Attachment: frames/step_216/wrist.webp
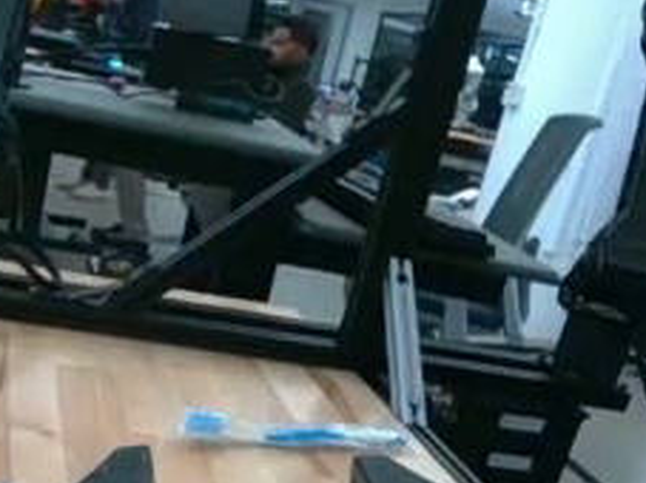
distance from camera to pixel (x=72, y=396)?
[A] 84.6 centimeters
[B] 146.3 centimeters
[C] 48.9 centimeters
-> C
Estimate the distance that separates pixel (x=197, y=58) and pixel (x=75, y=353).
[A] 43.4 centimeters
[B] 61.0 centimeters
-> B
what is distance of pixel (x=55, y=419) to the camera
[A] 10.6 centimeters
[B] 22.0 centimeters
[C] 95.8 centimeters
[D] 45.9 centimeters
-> D
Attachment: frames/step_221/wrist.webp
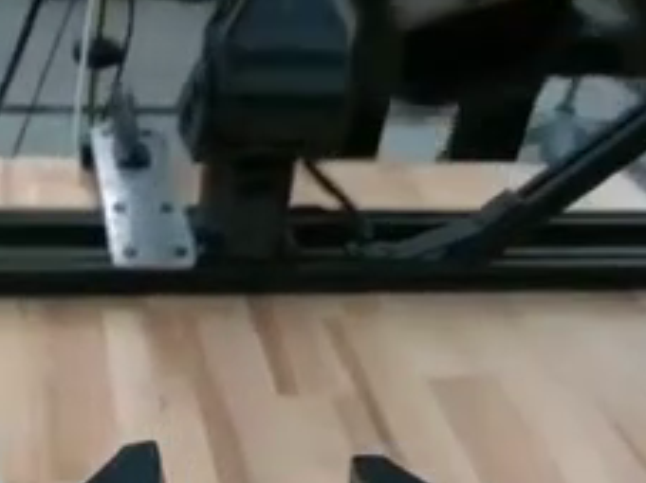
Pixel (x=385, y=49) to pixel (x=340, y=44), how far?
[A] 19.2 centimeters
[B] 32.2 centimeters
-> B
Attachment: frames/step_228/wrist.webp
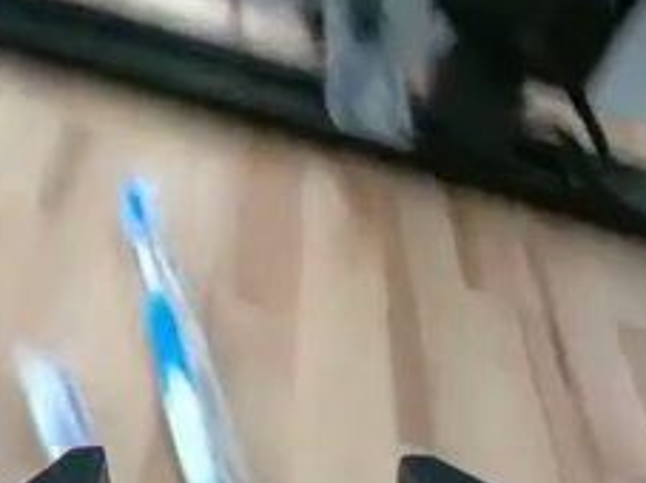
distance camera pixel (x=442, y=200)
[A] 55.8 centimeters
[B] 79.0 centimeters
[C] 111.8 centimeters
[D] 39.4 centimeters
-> A
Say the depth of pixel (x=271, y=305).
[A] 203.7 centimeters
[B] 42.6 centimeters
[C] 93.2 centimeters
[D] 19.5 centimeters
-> B
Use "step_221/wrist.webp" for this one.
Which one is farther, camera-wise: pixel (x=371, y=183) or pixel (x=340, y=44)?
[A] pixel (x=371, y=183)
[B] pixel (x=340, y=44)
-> A
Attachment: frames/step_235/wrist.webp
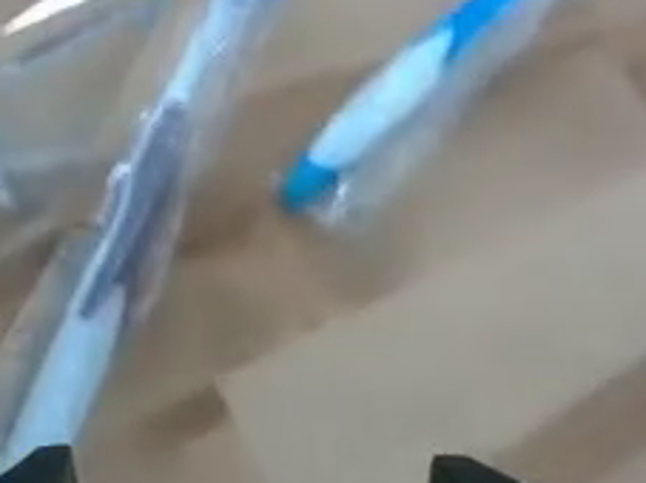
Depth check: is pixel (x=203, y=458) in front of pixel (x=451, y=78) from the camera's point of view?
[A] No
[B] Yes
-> B
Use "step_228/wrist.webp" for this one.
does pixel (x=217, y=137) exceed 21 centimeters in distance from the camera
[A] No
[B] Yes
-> B
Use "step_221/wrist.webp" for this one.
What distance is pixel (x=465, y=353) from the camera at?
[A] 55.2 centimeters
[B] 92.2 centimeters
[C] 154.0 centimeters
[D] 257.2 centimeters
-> A
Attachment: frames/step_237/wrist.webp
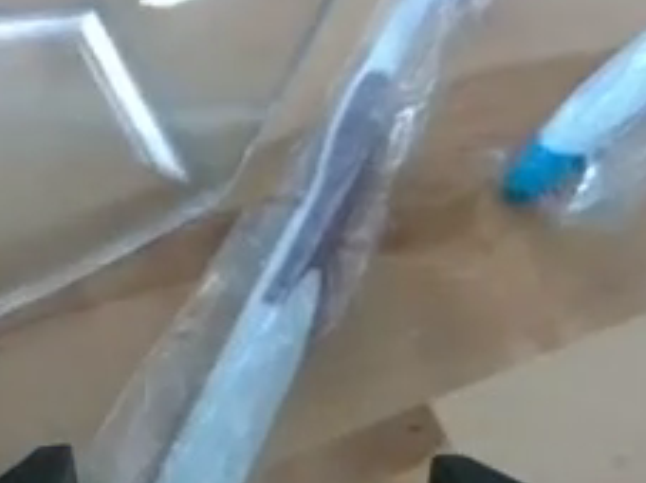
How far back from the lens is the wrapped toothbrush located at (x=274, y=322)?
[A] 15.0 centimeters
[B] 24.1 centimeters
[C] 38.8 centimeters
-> A
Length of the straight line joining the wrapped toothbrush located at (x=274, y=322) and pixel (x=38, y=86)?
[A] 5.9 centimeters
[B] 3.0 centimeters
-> A
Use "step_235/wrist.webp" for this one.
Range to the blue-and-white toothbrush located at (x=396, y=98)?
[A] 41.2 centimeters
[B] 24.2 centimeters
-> B
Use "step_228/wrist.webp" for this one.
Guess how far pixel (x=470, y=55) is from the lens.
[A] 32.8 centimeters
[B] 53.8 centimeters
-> B
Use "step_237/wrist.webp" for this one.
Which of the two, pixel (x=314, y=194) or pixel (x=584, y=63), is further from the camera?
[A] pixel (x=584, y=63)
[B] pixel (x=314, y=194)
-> A
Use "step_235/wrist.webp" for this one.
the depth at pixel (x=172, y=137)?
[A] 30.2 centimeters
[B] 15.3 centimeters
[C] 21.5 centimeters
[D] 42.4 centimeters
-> C
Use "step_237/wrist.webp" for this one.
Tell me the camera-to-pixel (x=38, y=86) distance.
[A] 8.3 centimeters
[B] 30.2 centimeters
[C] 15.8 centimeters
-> C
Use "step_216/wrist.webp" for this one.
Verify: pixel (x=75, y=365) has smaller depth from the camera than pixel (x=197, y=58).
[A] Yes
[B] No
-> A
